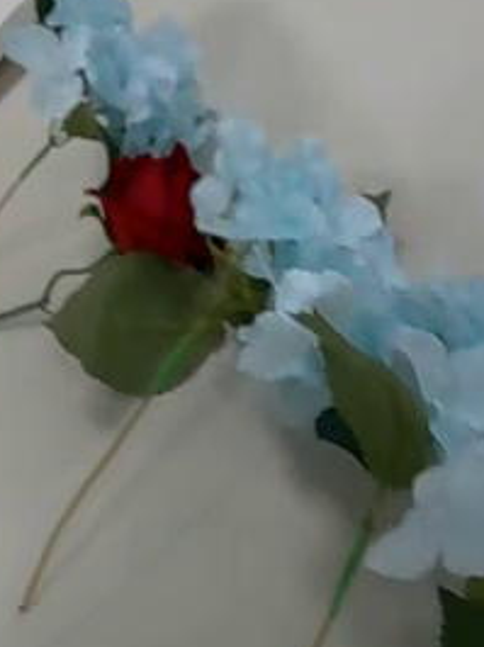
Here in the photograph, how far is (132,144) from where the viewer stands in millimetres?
608

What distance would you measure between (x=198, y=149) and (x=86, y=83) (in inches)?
3.25

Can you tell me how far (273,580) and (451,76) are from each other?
11.97 inches

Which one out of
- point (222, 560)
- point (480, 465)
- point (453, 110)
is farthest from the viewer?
point (453, 110)

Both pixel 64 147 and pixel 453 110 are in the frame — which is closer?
pixel 453 110

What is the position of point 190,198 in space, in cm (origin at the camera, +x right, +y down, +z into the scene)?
(-3.1, -7.3, 58.0)

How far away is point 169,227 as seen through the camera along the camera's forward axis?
0.571 m

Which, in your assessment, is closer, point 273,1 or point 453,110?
point 453,110

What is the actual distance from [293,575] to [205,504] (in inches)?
2.81

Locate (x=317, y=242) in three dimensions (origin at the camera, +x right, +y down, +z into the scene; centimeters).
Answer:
(3.4, -3.7, 46.5)

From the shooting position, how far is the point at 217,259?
0.576 metres

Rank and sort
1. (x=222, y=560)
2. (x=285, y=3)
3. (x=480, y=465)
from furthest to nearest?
(x=285, y=3) > (x=222, y=560) > (x=480, y=465)

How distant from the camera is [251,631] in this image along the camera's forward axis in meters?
0.461

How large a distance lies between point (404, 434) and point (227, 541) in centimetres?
15.7

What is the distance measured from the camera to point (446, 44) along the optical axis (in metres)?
0.591

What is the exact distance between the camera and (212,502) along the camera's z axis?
0.513m

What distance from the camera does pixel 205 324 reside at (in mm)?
569

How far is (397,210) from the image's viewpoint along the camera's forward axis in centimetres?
54.8

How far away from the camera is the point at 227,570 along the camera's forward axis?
19.15 inches

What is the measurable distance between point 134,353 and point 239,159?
0.450 feet

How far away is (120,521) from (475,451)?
10.06 inches

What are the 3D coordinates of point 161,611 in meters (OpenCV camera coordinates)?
(-0.042, 0.153, 0.494)
